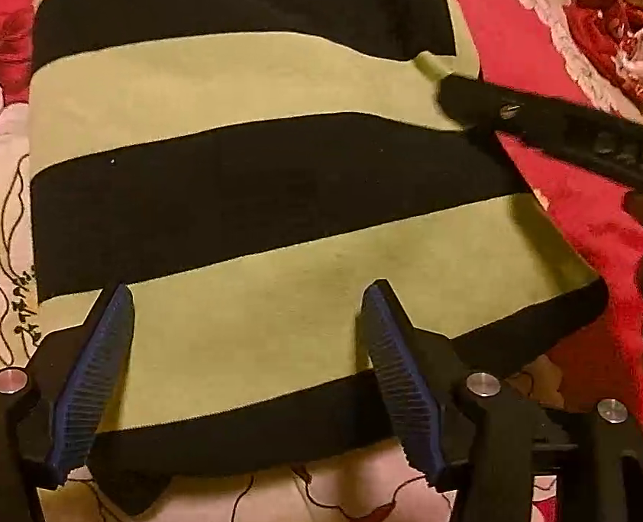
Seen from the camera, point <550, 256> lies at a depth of 6.8 inches.
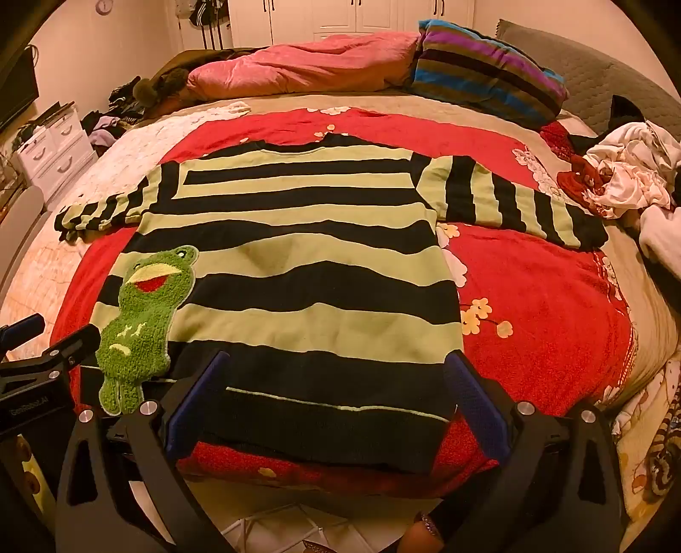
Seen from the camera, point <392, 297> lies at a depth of 9.0 inches.
